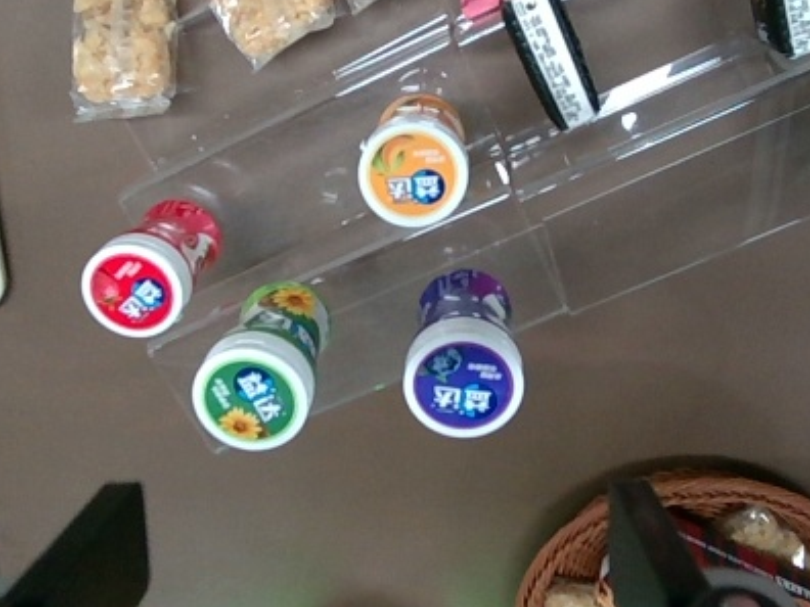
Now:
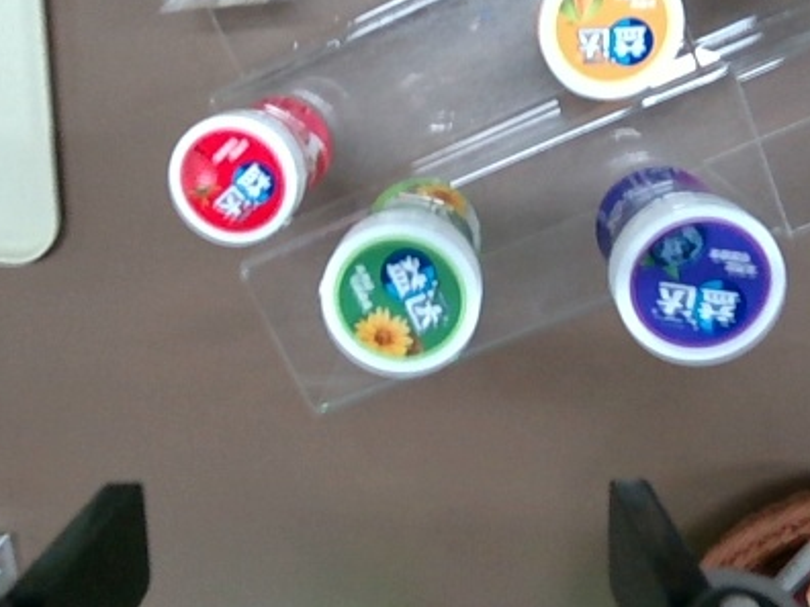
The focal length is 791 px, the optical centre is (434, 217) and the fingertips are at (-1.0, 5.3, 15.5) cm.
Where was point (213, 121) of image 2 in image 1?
[113, 247]
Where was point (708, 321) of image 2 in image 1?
[471, 411]
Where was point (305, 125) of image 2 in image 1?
[193, 231]
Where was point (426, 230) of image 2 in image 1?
[265, 353]
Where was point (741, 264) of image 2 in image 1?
[491, 373]
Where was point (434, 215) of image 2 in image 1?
[275, 335]
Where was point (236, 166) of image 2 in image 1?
[133, 282]
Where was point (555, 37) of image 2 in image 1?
[369, 184]
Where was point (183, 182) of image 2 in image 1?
[92, 293]
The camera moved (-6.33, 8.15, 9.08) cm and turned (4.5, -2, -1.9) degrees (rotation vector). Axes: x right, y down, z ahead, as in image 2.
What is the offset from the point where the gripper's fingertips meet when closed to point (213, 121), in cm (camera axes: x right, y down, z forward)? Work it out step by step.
Match in image 1: (113, 247)
Lens distortion: small
Corrected for the turn = (113, 247) rotated by (-4.5, 2, 1.9) degrees = (141, 299)
Shift in y = 299 - 121 = 178 px
Pixels from centre = 299 - 217 = 82 px
Depth = (focal length × move down - pixels from centre × move ahead) / shift = (791 × 8.15 - 82 × 9.08) / 178 = (6446.65 - 744.56) / 178 = 5702.09 / 178 = 32.0 cm
Right of the camera = (x - centre x) × depth / focal length = (213 - 434) × 32.0 / 791 = -8.9 cm
Down from the camera = (y - centre y) × depth / focal length = (121 - 217) × 32.0 / 791 = -3.9 cm
From the fingertips = (right, down, depth) - fingertips = (-8.9, -3.9, 32.0) - (-1.0, 5.3, 15.5) = (-7.9, -9.2, 16.5) cm
Between the fingers? no
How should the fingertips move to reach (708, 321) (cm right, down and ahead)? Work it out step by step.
Match in image 1: (471, 411)
Lens distortion: small
Corrected for the turn = (471, 411) rotated by (-4.5, 2, 1.9) degrees = (492, 480)
Shift in x = 492 - 708 = -216 px
Pixels from centre = 492 - 434 = 58 px
Depth = (focal length × move right - pixels from centre × move ahead) / shift = (791 × (-6.33) - 58 × 9.08) / (-216) = (-5007.03 - 526.64) / (-216) = -5533.67 / (-216) = 25.6 cm
Right of the camera = (x - centre x) × depth / focal length = (708 - 434) × 25.6 / 791 = 8.9 cm
Down from the camera = (y - centre y) × depth / focal length = (321 - 217) × 25.6 / 791 = 3.4 cm
From the fingertips = (right, down, depth) - fingertips = (8.9, 3.4, 25.6) - (-1.0, 5.3, 15.5) = (9.9, -1.9, 10.1) cm
Between the fingers? no
